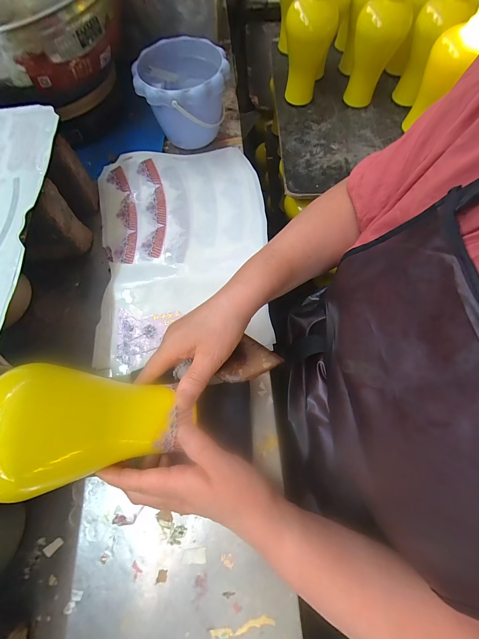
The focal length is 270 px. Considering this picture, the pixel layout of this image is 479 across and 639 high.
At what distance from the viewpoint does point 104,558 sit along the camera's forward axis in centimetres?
30.7

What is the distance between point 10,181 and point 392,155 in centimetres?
43.4

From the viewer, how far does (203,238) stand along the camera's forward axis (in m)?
0.450

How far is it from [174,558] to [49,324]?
348mm

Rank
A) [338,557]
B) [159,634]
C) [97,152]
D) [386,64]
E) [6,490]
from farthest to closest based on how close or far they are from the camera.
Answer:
[386,64]
[97,152]
[159,634]
[338,557]
[6,490]

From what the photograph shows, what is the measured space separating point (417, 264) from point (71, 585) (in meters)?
0.472

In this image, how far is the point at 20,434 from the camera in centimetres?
20.6

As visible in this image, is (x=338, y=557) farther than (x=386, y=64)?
No

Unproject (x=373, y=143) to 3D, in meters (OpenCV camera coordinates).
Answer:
(0.317, -0.416, 0.637)

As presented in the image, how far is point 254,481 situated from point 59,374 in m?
0.197

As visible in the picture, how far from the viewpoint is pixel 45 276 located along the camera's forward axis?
43.2cm

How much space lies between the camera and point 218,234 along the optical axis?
455 mm

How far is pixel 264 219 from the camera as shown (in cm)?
46.0

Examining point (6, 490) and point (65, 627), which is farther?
point (65, 627)

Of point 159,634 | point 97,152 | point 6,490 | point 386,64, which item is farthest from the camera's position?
point 386,64

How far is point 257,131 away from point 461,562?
1.331 metres

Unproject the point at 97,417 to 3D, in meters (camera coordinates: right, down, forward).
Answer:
(-0.124, 0.086, 0.236)

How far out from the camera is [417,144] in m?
0.219

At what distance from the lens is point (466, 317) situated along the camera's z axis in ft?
0.547

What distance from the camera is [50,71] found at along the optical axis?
1.238ft

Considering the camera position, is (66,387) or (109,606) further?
(109,606)

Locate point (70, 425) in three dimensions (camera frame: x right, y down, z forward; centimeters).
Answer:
(-14.0, 8.8, 22.4)

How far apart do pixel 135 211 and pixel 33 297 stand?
8.48 inches
